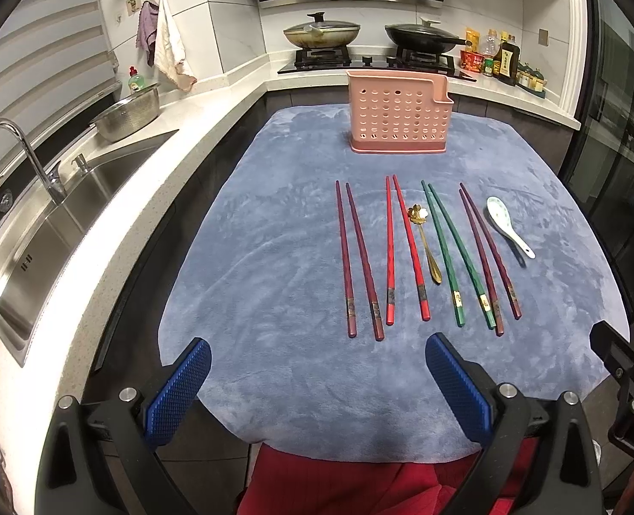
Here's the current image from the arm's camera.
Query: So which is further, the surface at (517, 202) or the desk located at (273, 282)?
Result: The surface at (517, 202)
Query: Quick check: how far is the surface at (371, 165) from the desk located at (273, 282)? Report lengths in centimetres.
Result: 26.2 cm
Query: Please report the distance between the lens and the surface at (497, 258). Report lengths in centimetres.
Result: 27.2 cm
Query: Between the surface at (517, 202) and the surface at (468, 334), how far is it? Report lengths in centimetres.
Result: 27.1 cm
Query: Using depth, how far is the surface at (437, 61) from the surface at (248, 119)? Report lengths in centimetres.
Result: 85.1 cm
